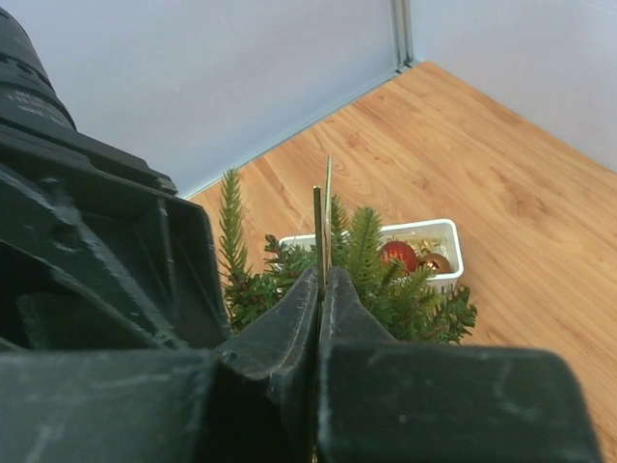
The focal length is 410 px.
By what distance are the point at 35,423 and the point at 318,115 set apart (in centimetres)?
97.1

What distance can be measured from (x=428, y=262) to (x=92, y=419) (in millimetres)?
583

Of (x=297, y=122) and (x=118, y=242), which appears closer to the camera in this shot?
(x=118, y=242)

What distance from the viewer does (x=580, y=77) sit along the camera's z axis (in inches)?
23.64

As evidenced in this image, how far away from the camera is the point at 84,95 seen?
2.379 feet

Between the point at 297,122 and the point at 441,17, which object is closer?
the point at 441,17

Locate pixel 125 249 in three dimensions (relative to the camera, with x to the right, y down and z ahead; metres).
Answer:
(-0.065, 0.006, 0.153)

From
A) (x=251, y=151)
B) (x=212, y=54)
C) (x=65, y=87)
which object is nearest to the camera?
(x=65, y=87)

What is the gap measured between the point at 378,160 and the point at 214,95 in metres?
0.350

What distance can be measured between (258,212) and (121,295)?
0.657 m

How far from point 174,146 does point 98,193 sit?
2.483 ft

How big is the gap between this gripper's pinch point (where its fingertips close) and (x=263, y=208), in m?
0.649

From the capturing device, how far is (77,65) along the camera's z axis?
2.274 ft

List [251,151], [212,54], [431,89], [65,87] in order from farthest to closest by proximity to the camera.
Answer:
1. [251,151]
2. [431,89]
3. [212,54]
4. [65,87]

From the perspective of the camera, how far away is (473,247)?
625mm

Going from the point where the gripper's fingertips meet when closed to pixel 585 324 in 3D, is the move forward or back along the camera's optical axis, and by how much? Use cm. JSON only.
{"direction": "forward", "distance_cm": 36.8}

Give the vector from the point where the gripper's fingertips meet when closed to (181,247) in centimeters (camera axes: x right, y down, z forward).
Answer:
(-5.8, -1.0, 2.9)

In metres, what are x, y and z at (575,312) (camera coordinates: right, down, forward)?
(0.359, 0.108, 0.529)

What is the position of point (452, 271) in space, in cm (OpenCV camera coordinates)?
(20.4, 5.6, 57.0)

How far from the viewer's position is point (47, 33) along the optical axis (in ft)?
2.131

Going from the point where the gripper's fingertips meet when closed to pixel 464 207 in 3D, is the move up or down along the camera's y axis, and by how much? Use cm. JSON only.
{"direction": "up", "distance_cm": 5.7}

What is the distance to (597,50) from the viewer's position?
55.4cm

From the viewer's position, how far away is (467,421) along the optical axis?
0.030 m

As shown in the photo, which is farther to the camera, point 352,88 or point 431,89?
point 352,88

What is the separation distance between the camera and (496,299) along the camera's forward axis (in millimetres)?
569

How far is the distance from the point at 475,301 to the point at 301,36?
0.612m

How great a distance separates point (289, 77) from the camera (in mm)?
881
